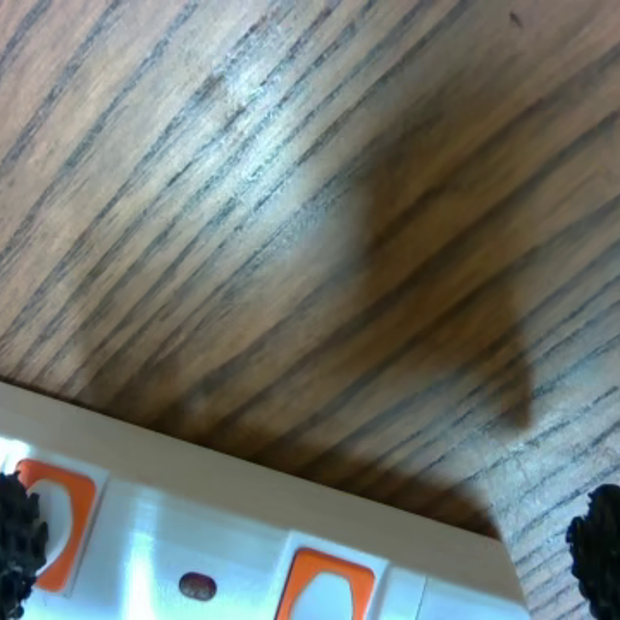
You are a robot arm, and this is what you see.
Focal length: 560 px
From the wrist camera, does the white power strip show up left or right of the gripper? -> Left
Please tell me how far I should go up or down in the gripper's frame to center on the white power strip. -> Down 0.8 centimetres
